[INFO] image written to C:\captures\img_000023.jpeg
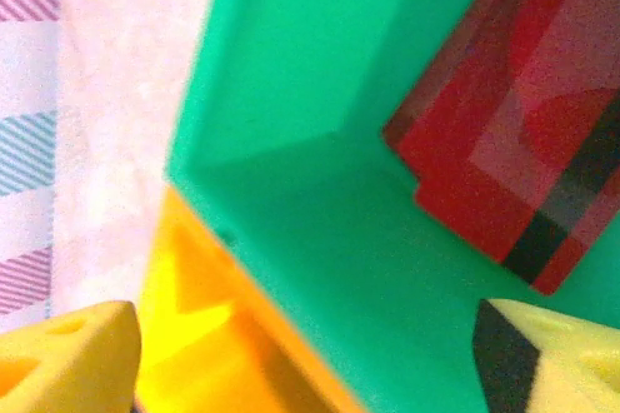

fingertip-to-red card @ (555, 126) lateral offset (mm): right: 74
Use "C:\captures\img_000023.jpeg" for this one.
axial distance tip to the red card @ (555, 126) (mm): 63
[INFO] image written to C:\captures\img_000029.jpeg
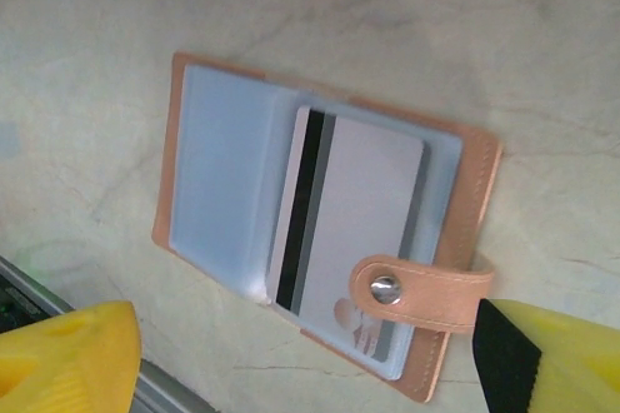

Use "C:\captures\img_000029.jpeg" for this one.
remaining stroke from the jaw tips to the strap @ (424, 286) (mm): 49
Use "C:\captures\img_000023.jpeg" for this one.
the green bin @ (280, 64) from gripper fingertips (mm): 88
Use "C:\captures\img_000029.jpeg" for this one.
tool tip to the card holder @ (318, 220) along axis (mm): 93
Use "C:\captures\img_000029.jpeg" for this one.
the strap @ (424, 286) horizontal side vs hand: right
